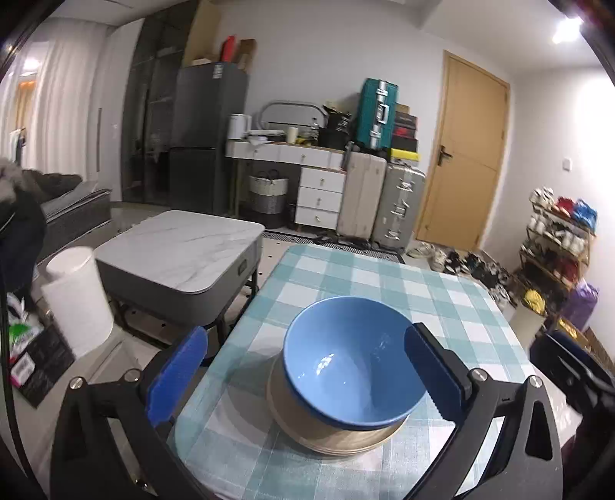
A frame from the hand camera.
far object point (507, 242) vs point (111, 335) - point (507, 242)
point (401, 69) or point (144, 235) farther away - point (401, 69)
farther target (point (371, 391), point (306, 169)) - point (306, 169)
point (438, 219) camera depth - 7.4 feet
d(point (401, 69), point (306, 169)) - 4.9 feet
